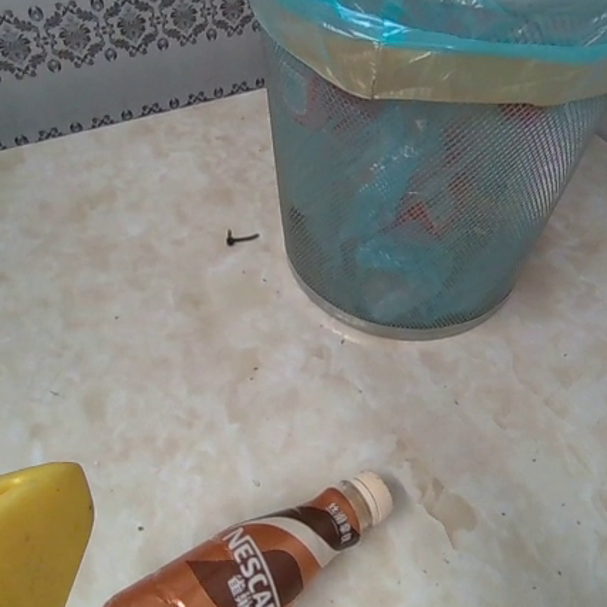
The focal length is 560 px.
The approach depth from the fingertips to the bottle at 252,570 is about 121 mm.
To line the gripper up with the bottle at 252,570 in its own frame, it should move 57 mm left and 184 mm down.
